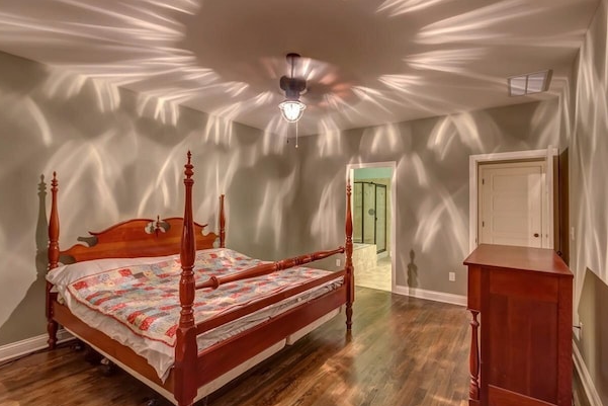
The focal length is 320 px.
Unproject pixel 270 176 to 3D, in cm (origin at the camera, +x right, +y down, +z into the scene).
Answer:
(-58, -46, 556)

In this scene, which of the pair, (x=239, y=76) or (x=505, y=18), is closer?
(x=505, y=18)

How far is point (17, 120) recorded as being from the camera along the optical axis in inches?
114

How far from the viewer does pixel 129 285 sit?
117 inches

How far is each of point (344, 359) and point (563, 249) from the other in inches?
99.2

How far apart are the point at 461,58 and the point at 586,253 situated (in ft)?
5.98

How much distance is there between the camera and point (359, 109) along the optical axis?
417 centimetres

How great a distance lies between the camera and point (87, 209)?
333cm

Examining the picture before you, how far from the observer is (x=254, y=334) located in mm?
2283

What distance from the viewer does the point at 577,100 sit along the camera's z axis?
2636mm

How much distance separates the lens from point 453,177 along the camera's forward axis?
4318 millimetres

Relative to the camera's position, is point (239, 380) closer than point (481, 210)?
Yes

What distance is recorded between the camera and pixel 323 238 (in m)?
5.56

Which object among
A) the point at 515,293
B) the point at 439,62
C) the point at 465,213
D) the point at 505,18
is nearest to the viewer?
the point at 515,293

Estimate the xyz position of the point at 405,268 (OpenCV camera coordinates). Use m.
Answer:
(1.51, 0.98, 4.72)

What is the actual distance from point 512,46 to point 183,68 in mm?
2842

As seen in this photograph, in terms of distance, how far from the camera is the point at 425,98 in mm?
3714

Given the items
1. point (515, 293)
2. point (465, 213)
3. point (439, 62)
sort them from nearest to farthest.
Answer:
point (515, 293)
point (439, 62)
point (465, 213)

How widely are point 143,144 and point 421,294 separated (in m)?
4.17

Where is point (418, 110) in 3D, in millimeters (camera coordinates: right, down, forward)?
(1522, -1224, 4191)

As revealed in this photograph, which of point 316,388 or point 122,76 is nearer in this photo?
point 316,388

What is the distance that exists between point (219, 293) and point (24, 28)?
2498 millimetres

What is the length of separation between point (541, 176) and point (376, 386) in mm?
3431
